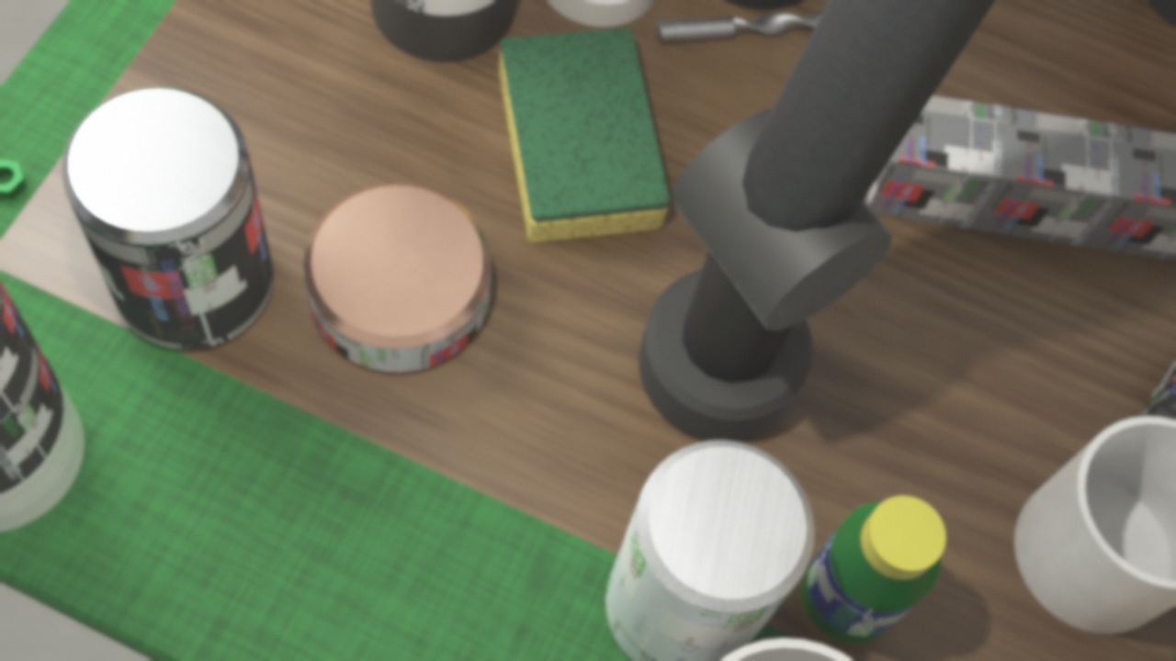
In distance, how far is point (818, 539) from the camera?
2.218ft

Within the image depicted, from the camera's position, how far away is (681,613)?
0.55 m

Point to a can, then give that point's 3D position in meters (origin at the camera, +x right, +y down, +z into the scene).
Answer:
(171, 216), at (-0.165, -0.045, 0.593)

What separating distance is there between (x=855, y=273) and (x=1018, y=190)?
17.7 centimetres

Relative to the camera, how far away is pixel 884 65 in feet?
1.53

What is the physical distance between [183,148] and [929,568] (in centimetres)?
34.4

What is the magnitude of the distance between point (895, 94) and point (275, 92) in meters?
0.38

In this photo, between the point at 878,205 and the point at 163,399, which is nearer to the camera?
the point at 163,399

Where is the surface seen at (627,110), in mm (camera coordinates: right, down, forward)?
(19, -108, 733)

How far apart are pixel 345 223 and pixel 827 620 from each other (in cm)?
27.8

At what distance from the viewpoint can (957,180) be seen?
714 millimetres

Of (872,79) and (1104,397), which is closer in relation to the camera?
(872,79)

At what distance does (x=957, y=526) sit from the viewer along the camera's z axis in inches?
26.95

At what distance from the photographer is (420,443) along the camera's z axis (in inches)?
26.70

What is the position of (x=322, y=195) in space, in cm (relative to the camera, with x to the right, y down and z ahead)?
(-12.9, -6.6, 72.8)

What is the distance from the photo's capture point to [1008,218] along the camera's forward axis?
2.427 ft

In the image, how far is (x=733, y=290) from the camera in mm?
595
